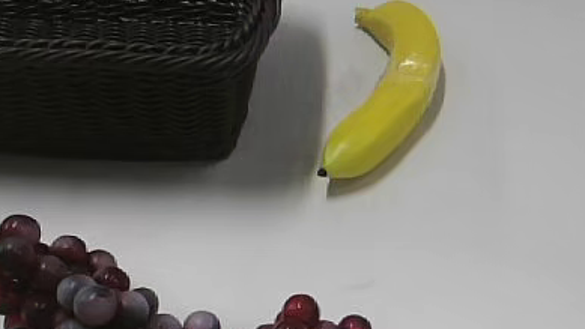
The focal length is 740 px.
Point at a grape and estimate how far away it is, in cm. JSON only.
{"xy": [96, 302], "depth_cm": 32.4}
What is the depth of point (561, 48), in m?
0.542
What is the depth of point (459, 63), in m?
0.534
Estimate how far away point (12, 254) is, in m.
0.343
